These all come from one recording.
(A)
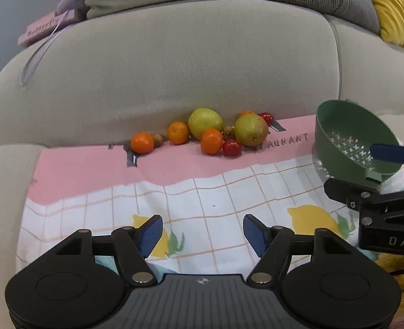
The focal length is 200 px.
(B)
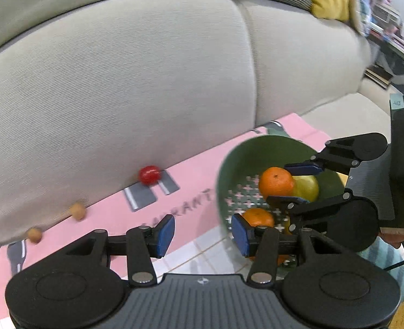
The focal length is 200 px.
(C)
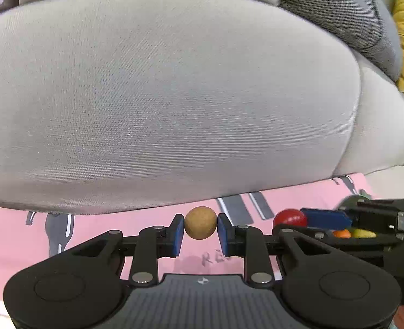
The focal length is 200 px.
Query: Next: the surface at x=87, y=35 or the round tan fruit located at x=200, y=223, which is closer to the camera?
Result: round tan fruit located at x=200, y=223
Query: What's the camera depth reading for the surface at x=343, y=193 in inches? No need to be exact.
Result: 15
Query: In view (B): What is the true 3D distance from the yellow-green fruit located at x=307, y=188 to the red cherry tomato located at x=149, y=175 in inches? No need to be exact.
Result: 9
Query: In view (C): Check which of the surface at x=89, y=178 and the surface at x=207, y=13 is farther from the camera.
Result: surface at x=89, y=178
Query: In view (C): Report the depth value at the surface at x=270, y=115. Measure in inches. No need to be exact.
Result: 11
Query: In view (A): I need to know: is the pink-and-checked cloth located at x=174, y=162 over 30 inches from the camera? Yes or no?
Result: no
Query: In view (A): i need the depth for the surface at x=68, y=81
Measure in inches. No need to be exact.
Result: 13
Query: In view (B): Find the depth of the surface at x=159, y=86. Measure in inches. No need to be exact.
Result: 11
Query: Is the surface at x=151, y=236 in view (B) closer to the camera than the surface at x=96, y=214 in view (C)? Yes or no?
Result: yes
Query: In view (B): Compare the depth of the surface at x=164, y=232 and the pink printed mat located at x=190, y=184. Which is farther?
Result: pink printed mat located at x=190, y=184
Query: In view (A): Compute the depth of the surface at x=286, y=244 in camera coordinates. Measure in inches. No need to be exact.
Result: 3
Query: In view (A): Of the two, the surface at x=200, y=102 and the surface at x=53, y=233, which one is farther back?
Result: surface at x=200, y=102
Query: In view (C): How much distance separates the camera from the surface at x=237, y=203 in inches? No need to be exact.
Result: 12
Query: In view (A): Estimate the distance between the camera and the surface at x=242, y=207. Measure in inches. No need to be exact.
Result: 11
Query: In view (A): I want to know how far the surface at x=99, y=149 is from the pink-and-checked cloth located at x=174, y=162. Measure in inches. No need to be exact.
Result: 6
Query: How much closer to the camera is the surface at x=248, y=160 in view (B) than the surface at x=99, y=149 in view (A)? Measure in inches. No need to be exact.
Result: 3
